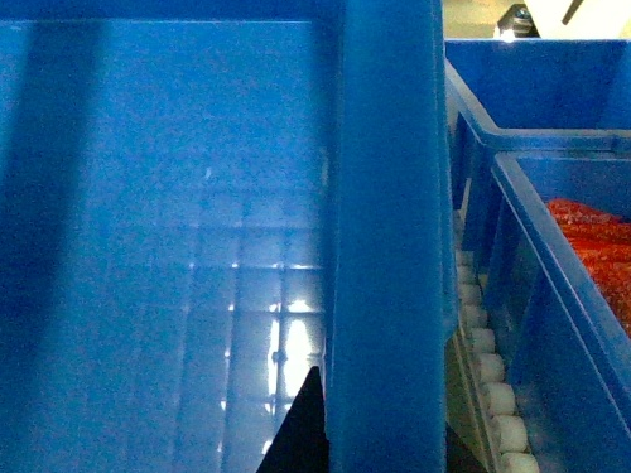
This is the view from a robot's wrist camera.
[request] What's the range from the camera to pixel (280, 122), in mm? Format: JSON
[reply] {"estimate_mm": 270}
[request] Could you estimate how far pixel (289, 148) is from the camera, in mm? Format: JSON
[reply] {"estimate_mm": 265}
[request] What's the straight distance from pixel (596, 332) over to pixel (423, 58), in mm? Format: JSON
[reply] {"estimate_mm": 249}
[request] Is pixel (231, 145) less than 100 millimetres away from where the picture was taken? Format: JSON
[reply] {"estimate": false}
